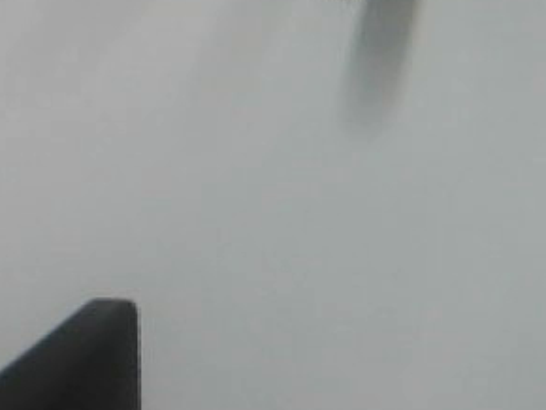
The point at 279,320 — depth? About 0.415 m.
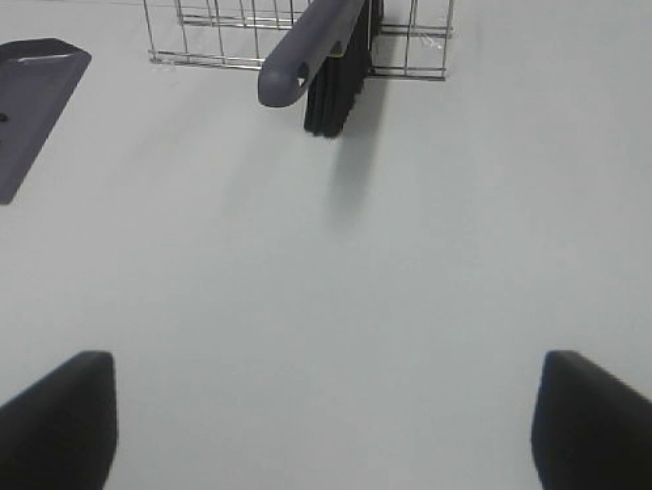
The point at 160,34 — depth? About 0.688 m.
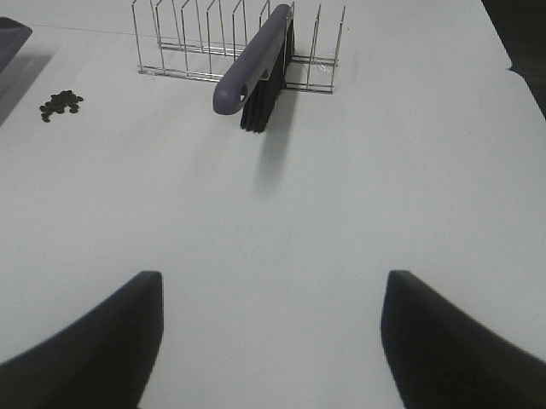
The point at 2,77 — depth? About 0.627 m.
